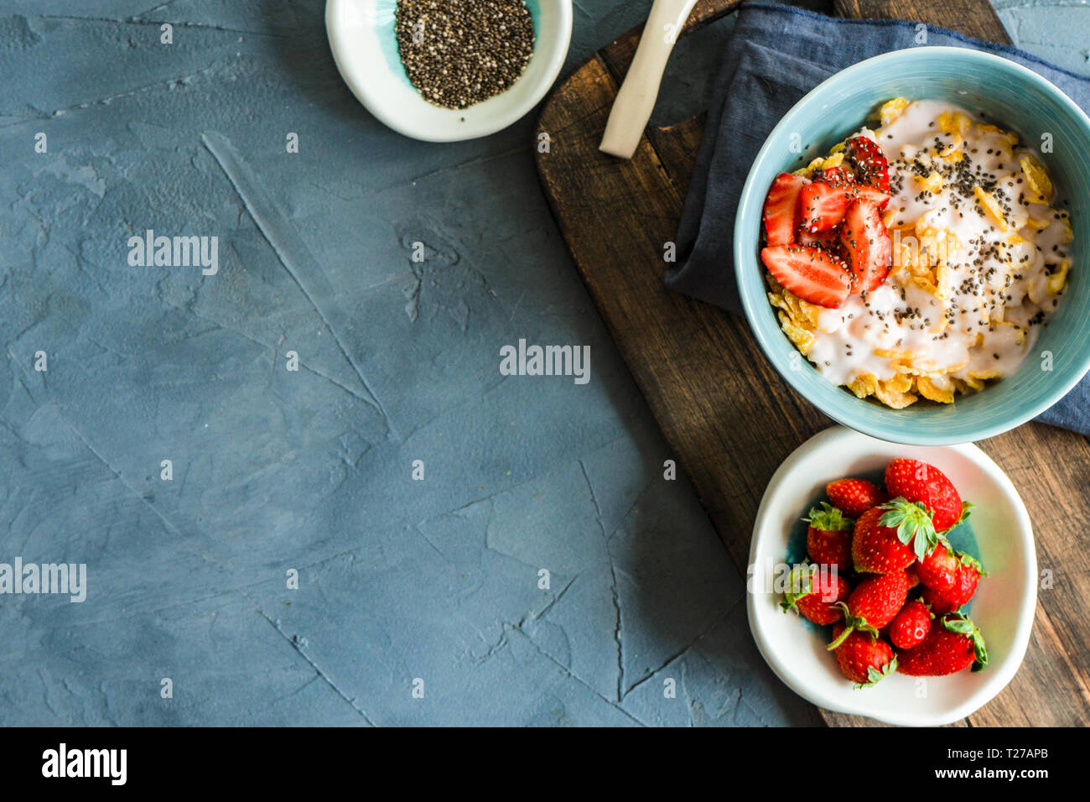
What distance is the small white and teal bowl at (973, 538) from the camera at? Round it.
From where the picture was taken, the small white and teal bowl at (973, 538) is about 0.46 metres away.
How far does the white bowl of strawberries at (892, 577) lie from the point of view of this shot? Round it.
The camera sees the white bowl of strawberries at (892, 577) at a depth of 0.44 metres.
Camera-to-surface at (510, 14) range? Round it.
From the viewpoint of this photo, the surface at (510, 14) is 0.48 metres away.
